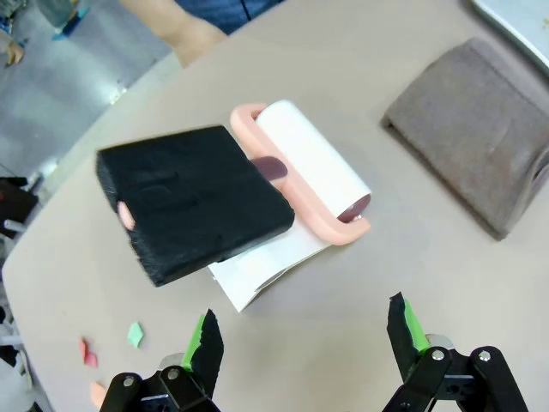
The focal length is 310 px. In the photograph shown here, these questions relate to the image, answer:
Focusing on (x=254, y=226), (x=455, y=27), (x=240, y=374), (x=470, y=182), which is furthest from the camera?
(x=455, y=27)

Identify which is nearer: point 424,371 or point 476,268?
point 424,371

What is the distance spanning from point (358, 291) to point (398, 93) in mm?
195

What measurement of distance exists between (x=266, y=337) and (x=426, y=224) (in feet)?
0.566

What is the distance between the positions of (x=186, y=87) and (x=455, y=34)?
1.057 feet

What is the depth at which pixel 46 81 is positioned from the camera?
160.8 centimetres

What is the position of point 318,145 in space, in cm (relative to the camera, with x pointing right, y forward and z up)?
(3.3, 22.6, 4.8)

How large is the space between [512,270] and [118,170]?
0.320 meters

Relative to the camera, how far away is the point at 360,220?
8.72 inches

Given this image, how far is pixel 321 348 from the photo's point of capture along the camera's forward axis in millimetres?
249

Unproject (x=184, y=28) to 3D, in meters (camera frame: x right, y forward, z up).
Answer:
(-0.128, 0.382, 0.260)

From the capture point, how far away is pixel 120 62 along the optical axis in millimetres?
1493

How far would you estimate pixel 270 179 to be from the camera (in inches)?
7.90

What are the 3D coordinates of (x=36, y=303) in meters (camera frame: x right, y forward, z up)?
(-0.317, 0.317, -0.124)

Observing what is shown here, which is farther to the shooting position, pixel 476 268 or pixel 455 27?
pixel 455 27

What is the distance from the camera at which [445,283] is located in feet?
0.783

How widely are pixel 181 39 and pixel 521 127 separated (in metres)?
0.445

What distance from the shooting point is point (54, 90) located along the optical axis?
1563 mm

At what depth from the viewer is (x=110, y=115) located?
145.3 cm

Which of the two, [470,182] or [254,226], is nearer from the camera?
[254,226]

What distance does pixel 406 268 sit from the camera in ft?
0.816

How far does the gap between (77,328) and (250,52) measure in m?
0.377

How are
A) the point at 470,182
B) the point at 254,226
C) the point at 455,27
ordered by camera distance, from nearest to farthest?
the point at 254,226, the point at 470,182, the point at 455,27
